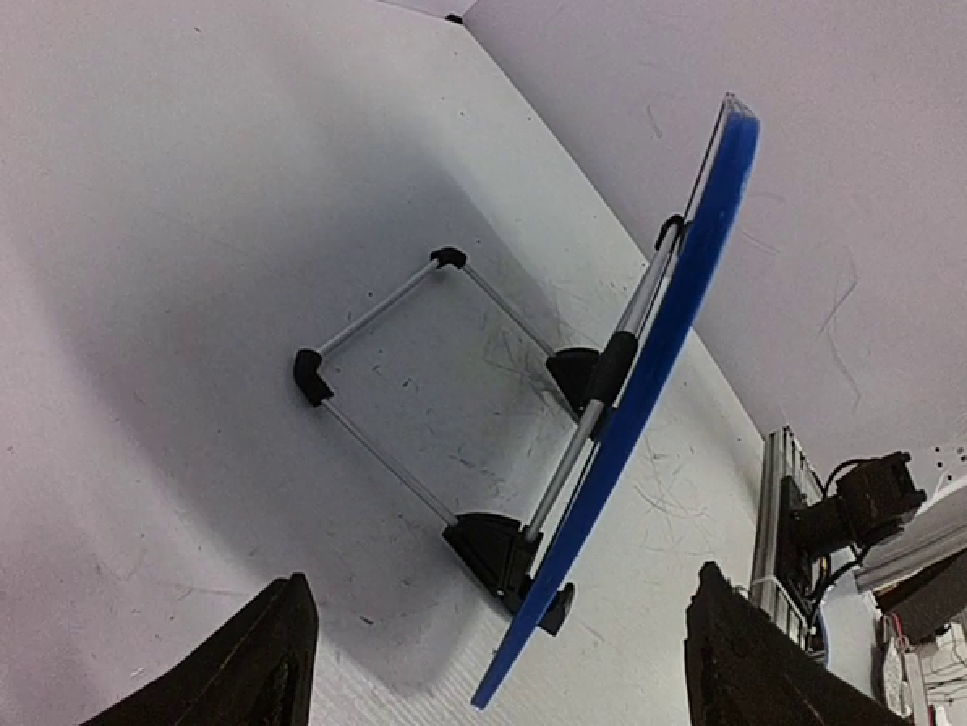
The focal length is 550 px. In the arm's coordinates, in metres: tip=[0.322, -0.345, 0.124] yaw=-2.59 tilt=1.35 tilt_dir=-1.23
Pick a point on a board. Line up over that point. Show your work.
Board: pixel (732, 151)
Going straight down, the gripper lands at: (268, 664)
Gap right in the picture ≈ -0.024 m (measured parallel to the ground, though from here the point appears right of the landing spot)
Gap up in the picture ≈ 0.038 m
Picture right, in the arm's axes = (cos(yaw), sin(yaw)) = (cos(-2.59), sin(-2.59)) = (-0.852, -0.524)
Picture up, in the arm's axes = (-sin(yaw), cos(yaw)) = (0.524, -0.852)
Move = gap right × picture right + gap up × picture up = -0.024 × (-0.852, -0.524) + 0.038 × (0.524, -0.852) = (0.040, -0.020) m
New position = tip + move = (0.322, -0.345) + (0.040, -0.020) = (0.362, -0.365) m
Length of the move = √(0.040² + (-0.020)²) = 0.045 m
Already lined up (within 0.02 m)? 0.045 ≥ 0.02, so no
